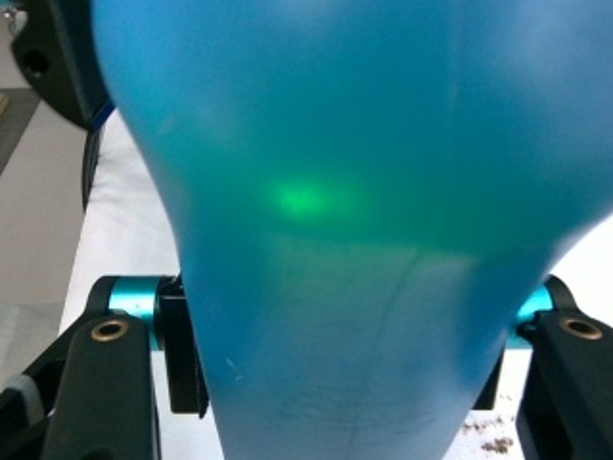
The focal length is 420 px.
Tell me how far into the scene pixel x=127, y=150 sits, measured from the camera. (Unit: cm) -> 35.6cm
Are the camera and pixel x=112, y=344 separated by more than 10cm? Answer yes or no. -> No
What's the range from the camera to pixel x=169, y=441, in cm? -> 21.0cm
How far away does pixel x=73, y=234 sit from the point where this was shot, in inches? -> 54.3in
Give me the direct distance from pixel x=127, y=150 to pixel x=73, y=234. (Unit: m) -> 1.216m
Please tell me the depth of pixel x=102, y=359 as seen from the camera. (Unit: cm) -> 6.1cm
